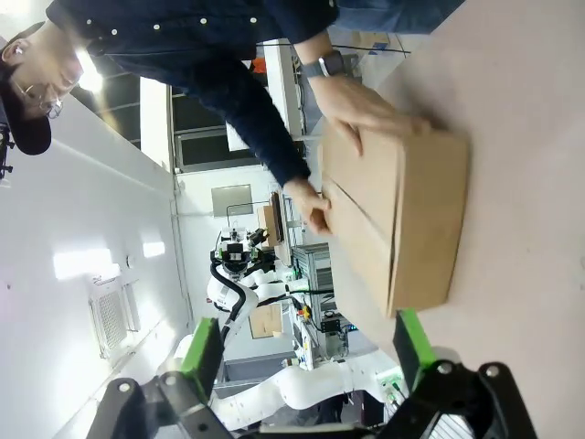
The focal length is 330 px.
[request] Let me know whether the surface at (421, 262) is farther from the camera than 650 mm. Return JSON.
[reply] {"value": false}
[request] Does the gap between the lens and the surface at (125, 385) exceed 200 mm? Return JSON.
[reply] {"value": false}
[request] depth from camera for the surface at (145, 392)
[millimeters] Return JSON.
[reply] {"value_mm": 92}
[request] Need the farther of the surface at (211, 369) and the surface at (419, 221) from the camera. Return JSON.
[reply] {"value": "surface at (419, 221)"}
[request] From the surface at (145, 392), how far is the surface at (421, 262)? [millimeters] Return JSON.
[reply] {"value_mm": 414}
